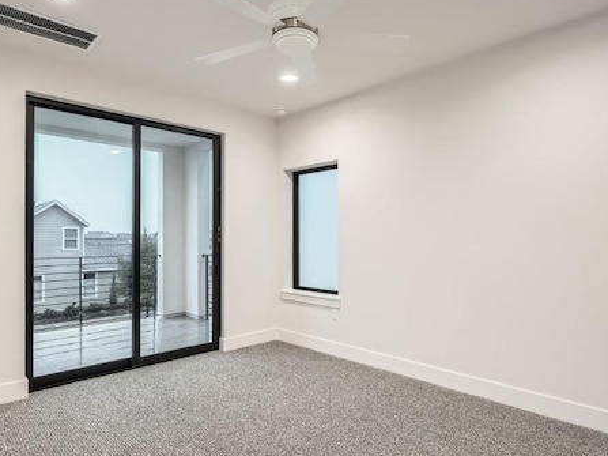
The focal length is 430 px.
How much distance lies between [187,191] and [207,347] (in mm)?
1853

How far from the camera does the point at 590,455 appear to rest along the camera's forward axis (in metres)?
2.37

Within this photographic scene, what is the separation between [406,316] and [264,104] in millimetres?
2574

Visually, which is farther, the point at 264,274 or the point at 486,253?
the point at 264,274

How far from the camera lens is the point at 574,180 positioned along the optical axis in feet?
9.32

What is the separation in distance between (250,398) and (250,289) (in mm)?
1724

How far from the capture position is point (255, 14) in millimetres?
2182

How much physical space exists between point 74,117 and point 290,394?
9.64 ft

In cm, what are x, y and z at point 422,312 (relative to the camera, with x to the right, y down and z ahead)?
(102, 73, 367)

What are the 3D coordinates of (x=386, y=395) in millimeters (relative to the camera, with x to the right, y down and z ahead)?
(640, 1290, 3280)

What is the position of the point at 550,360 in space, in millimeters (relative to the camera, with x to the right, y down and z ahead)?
(1691, 909, 2927)

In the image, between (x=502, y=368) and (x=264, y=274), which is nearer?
(x=502, y=368)

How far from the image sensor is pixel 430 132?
3669 mm

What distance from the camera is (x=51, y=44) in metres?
3.17

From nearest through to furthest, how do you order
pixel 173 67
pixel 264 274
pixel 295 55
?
pixel 295 55
pixel 173 67
pixel 264 274

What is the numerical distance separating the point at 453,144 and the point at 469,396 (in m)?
1.98

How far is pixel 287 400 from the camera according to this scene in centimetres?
316

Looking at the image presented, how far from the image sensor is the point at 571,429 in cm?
270

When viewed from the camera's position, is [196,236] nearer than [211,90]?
No

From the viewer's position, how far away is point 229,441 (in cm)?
251

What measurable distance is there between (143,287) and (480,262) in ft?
9.80

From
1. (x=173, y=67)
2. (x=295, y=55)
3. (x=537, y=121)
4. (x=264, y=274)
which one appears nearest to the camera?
(x=295, y=55)

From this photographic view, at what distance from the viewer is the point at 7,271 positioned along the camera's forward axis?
3184 mm
